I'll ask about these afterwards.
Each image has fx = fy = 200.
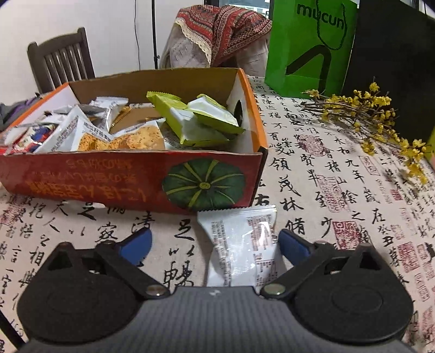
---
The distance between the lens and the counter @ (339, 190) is 20 cm.
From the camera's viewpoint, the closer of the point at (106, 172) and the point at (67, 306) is the point at (67, 306).
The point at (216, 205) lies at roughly 16 cm from the camera.
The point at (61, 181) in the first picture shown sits 15 cm from the camera.
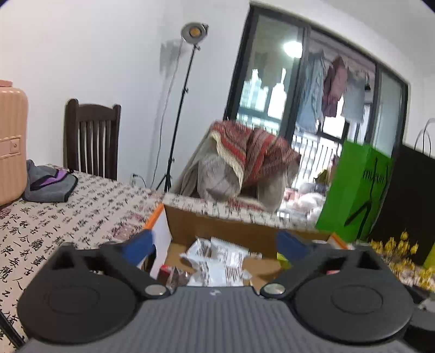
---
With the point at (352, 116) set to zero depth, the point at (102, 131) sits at -156 cm.
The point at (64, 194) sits 36 cm from the camera.
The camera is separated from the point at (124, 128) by 113 cm.
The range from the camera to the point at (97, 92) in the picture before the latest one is 30 cm.
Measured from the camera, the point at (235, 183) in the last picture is 98 cm away.
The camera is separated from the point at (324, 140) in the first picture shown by 27 cm.
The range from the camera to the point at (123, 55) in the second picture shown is 86 cm.
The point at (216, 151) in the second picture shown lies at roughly 106 cm from the camera.
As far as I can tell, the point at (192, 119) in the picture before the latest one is 20 cm from the camera.
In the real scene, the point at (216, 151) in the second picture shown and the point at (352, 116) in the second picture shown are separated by 256 cm, point to point.
